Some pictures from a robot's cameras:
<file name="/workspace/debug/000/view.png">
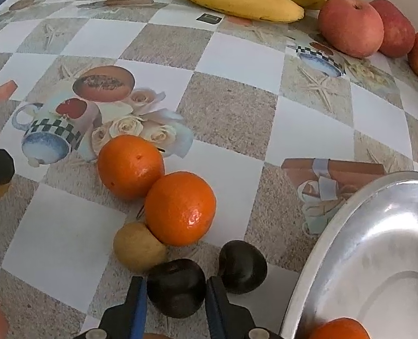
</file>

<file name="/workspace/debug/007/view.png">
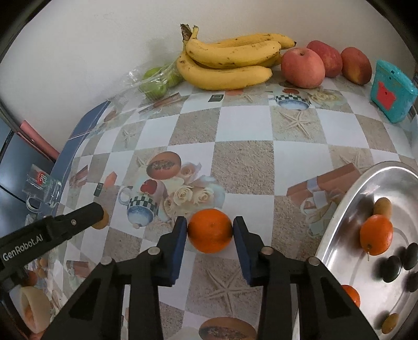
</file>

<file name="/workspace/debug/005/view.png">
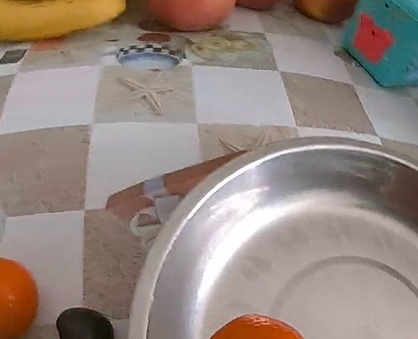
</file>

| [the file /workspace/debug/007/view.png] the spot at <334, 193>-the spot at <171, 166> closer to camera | the spot at <334, 193> |
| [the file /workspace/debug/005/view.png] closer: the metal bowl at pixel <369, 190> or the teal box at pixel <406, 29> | the metal bowl |
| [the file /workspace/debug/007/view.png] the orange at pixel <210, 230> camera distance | 113 millimetres |
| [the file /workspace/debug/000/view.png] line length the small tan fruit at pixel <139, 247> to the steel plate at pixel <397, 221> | 166 millimetres |
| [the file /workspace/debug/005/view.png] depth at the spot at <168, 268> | 153 millimetres |
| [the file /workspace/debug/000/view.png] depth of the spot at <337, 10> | 218 millimetres |
